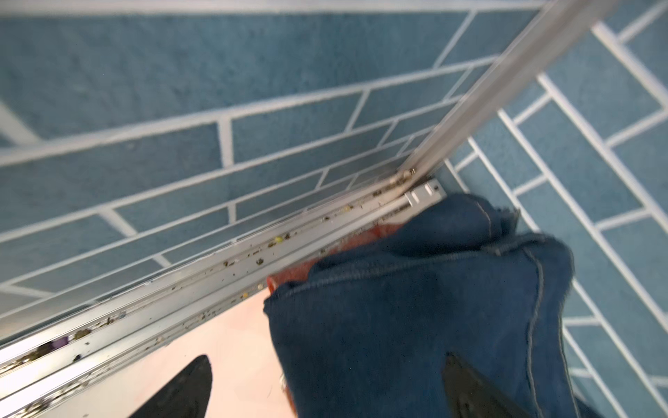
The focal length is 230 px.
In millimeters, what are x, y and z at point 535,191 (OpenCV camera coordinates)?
(229, -36, 254)

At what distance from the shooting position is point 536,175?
0.814 ft

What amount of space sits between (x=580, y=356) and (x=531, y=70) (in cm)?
30.3

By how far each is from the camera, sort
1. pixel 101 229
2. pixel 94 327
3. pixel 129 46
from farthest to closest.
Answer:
pixel 94 327, pixel 101 229, pixel 129 46

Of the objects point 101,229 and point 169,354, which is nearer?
point 101,229

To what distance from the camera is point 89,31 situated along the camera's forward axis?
0.220ft

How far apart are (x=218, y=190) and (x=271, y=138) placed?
5.3cm

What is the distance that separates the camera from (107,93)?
0.081 meters

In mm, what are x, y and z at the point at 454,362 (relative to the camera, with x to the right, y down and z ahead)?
(47, 46, 85)

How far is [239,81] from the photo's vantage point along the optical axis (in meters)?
0.105

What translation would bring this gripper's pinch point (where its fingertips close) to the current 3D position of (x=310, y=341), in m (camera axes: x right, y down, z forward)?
(-0.007, 0.001, 0.020)

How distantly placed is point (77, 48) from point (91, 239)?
113 mm

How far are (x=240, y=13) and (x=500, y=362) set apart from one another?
0.218 m

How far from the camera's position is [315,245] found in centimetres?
28.0

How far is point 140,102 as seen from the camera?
0.089 m

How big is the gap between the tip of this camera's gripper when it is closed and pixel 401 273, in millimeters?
64

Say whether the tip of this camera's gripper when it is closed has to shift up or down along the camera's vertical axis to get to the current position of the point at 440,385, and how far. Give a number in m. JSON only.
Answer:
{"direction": "down", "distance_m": 0.028}

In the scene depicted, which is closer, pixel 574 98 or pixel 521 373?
pixel 521 373

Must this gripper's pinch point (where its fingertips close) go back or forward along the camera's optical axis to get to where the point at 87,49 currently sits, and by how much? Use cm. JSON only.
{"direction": "back", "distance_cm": 2.4}

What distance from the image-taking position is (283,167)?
7.47 inches

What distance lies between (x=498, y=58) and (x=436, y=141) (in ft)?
0.329

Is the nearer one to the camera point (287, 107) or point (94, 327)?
point (287, 107)

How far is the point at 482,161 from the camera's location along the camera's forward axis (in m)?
0.287

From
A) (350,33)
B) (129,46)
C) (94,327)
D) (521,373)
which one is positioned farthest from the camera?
(94,327)

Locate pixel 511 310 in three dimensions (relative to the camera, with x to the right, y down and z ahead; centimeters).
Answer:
(12.2, 5.1, 15.3)

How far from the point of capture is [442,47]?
16.6 centimetres

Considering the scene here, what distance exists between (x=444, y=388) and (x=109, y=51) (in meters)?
0.157
